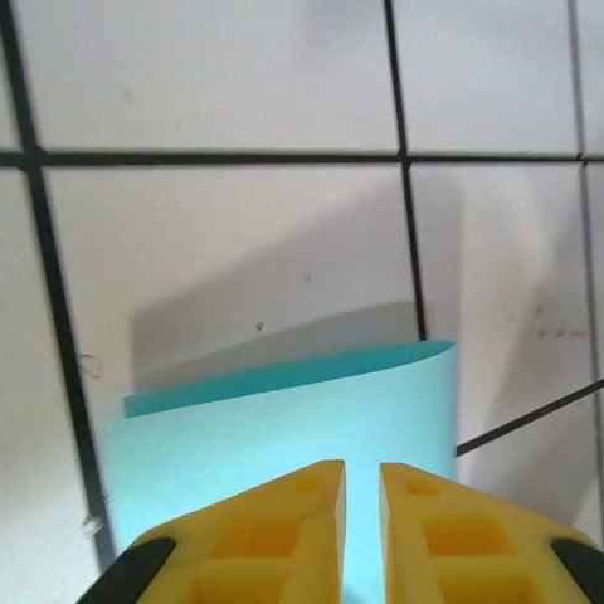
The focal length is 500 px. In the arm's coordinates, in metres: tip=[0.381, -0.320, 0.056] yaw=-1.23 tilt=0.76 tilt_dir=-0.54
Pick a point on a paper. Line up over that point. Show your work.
Paper: pixel (295, 415)
Where the gripper would land: (257, 434)
Offset right in the image ~ 0.011 m
Offset up in the image ~ 0.004 m
Image right, in the arm's axes = (cos(yaw), sin(yaw)) = (cos(-1.23), sin(-1.23)) = (0.334, -0.942)
Image up, in the arm's axes = (-sin(yaw), cos(yaw)) = (0.942, 0.334)
Move = offset right * image right + offset up * image up = 0.011 * (0.334, -0.942) + 0.004 * (0.942, 0.334) = (0.007, -0.009) m
Goal = tip + move = (0.381, -0.320) + (0.007, -0.009) = (0.388, -0.329) m
Length of the move = sqrt(0.007**2 + (-0.009)**2) = 0.011 m
Lined up already (within 0.02 m)? 0.011 < 0.02, so yes
